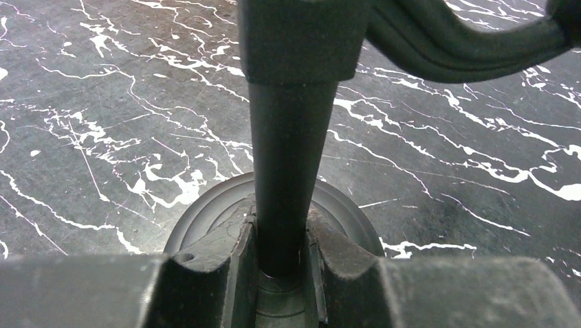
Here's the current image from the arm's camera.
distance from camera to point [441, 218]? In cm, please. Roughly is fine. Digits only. 18
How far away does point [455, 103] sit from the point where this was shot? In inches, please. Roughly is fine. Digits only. 10
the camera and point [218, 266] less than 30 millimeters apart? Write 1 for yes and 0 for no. 0
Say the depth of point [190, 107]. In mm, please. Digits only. 220
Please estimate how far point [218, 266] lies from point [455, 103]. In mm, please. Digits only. 256
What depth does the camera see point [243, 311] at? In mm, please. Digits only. 95
